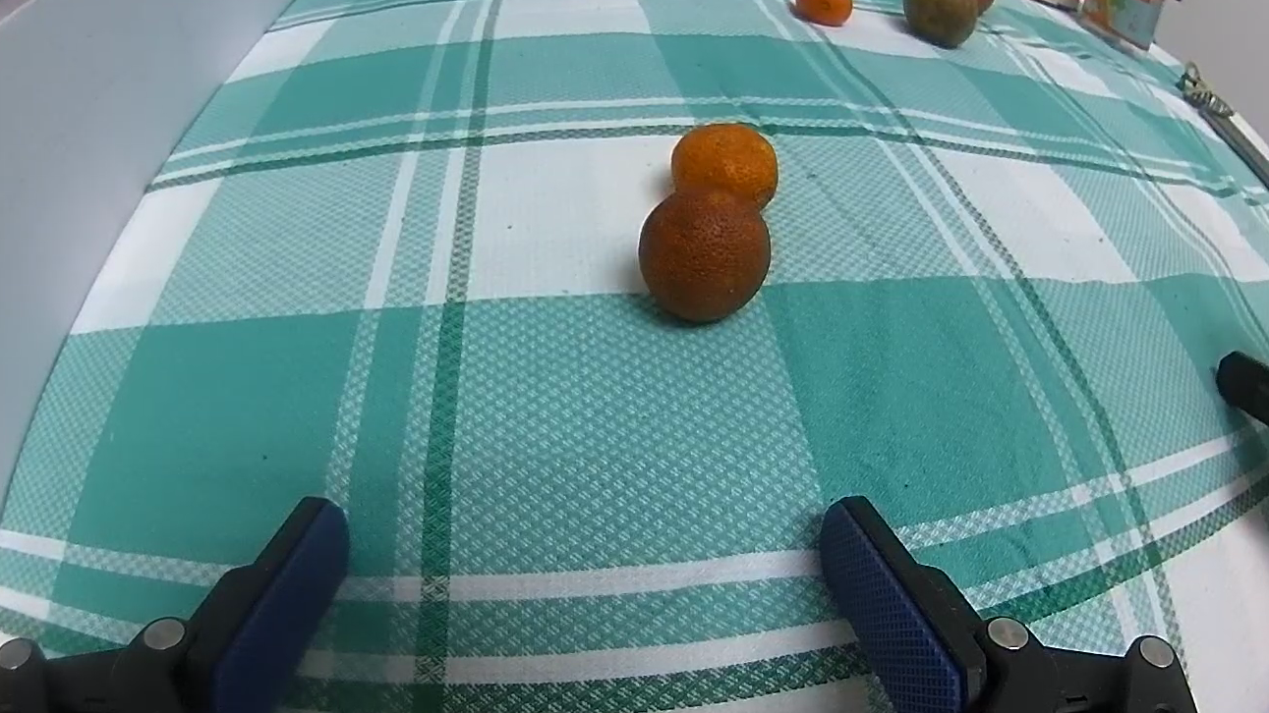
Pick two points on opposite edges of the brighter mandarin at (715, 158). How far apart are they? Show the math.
Actual size ≈ 3.1 cm
Edge pixels: (673, 149), (778, 172)
Apparent size = √((778 - 673)² + (172 - 149)²) = 107 px
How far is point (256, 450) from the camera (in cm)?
12.4
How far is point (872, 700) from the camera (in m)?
0.087
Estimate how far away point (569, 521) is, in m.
0.114
